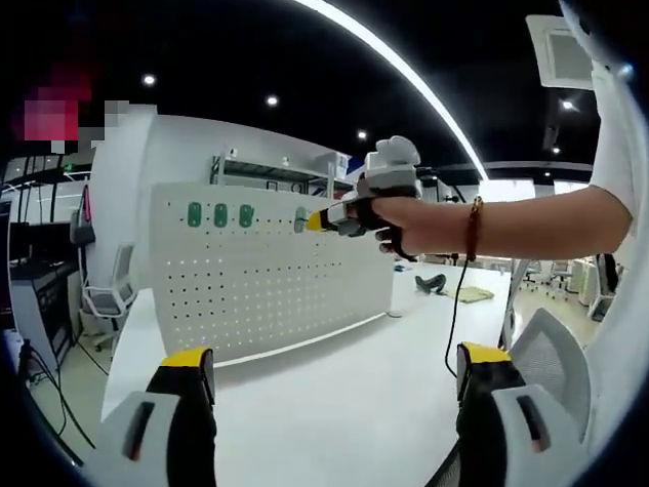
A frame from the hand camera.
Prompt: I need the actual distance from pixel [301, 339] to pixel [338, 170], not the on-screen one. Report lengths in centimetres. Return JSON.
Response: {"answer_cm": 296.0}

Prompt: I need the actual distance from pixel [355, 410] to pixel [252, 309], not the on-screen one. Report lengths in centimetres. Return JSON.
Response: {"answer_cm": 28.5}

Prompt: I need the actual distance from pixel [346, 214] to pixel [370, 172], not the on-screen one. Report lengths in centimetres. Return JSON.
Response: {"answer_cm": 6.3}

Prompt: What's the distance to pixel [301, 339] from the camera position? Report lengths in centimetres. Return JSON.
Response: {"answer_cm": 50.9}

